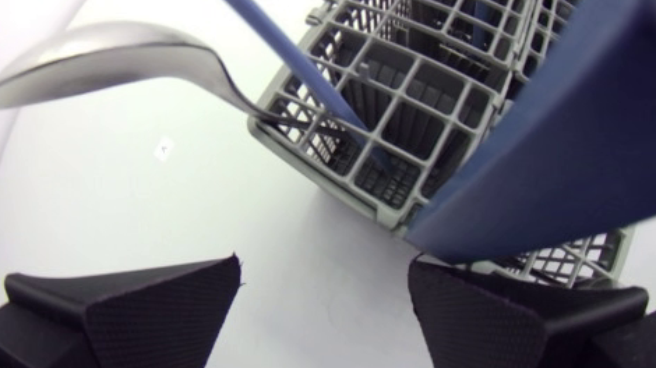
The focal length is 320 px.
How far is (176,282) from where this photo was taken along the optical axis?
0.219 ft

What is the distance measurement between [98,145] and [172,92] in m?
0.11

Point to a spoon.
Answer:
[115, 66]

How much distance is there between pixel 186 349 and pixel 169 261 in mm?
190

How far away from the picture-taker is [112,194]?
254 millimetres

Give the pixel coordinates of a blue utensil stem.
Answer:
(270,29)

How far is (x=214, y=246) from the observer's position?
0.750 feet

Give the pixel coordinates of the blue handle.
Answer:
(630, 109)

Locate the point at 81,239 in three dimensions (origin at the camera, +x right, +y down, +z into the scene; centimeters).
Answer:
(-25.5, 5.7, 25.1)

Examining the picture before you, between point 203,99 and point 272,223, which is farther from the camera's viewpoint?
point 203,99

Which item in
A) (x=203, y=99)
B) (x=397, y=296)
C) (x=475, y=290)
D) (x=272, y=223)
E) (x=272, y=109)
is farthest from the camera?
(x=203, y=99)

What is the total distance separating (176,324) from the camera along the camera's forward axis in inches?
2.55

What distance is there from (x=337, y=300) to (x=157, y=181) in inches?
7.08

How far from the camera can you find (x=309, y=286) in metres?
0.21

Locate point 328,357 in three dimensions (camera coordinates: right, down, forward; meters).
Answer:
(0.000, 0.123, 0.200)

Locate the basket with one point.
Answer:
(378, 137)

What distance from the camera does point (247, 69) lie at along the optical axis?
0.840ft

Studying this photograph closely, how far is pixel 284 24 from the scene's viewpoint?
0.856 feet

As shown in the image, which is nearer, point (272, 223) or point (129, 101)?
point (272, 223)

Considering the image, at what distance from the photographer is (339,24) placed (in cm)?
11.5

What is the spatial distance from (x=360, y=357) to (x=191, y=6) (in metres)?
0.37
